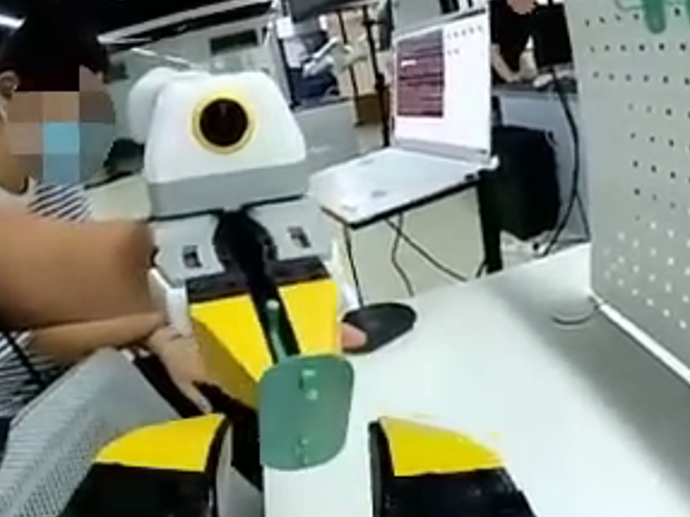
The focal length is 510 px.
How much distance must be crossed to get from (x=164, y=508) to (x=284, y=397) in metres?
0.056

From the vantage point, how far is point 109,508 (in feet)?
0.230

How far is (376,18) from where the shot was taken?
13.575 feet

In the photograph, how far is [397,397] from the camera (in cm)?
48.0

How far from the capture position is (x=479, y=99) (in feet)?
2.454

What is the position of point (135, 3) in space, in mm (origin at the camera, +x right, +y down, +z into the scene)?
(-2196, -2668, 4559)

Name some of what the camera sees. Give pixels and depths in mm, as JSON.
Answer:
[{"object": "hook", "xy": [306, 409], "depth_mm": 131}, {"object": "desk", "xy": [525, 385], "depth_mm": 453}]

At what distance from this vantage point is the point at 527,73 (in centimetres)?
288.0

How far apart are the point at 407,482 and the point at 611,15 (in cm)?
43.5

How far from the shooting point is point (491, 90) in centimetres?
72.2

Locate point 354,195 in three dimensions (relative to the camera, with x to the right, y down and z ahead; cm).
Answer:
(1.6, -9.9, 80.4)

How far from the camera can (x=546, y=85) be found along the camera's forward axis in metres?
2.464

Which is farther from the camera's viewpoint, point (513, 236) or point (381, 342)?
point (513, 236)

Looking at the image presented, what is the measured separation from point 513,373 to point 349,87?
438.2 cm

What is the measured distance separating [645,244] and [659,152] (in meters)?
0.093

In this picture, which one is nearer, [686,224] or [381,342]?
[686,224]

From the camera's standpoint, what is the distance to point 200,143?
0.717 feet

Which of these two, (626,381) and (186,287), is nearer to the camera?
(186,287)
